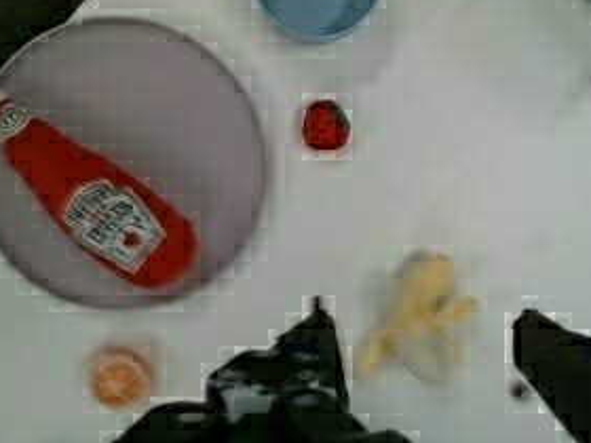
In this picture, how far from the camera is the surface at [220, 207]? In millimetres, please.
563
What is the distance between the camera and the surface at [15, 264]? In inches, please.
22.2
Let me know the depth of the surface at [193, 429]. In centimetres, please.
9.9
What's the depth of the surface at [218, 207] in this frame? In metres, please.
0.563
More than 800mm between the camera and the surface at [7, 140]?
no
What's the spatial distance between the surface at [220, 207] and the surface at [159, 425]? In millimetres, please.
466
